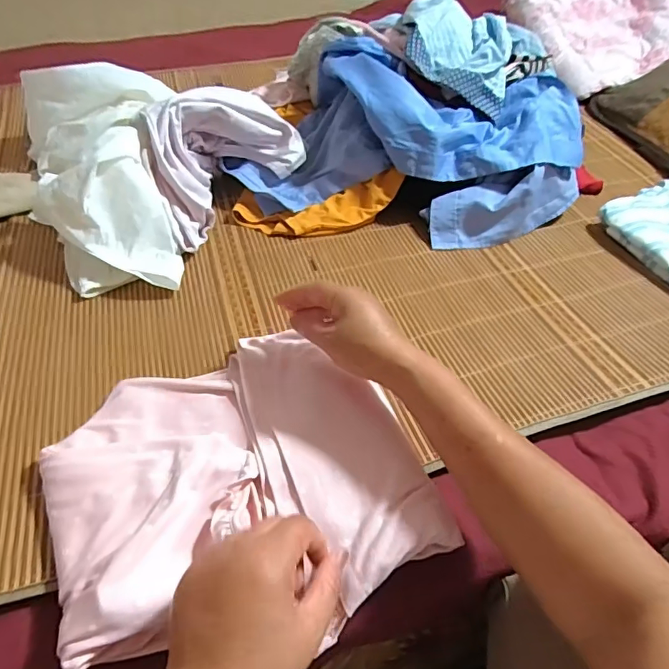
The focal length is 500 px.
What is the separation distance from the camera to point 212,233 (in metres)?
0.68

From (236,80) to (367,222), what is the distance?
0.55 metres

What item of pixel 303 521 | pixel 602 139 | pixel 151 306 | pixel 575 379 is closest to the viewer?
pixel 303 521

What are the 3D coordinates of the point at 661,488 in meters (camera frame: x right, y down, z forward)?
(0.300, 0.141, 0.455)

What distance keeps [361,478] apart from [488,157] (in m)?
0.47

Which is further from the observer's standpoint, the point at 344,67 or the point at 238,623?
the point at 344,67

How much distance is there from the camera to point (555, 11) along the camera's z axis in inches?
42.20

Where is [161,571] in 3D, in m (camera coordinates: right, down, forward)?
(-0.126, 0.173, 0.361)

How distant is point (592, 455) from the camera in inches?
18.67

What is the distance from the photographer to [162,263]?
1.957ft

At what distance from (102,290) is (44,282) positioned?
0.07 meters

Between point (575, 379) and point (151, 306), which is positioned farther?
point (151, 306)

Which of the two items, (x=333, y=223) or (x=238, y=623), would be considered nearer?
(x=238, y=623)

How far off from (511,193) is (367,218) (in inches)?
7.63

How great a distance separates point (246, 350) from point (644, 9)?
1.24 metres

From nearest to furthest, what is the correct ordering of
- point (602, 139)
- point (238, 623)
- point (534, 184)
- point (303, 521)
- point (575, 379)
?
point (238, 623) < point (303, 521) < point (575, 379) < point (534, 184) < point (602, 139)

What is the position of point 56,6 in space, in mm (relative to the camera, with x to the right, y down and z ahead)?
(-685, -810, 1223)

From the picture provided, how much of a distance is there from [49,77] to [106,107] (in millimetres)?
92

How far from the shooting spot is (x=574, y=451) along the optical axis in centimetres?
48.1

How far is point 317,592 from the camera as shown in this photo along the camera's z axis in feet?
1.02

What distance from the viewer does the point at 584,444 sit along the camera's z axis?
0.48 metres

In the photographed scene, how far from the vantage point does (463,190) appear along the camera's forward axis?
0.69 m

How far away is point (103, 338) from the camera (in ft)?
1.83
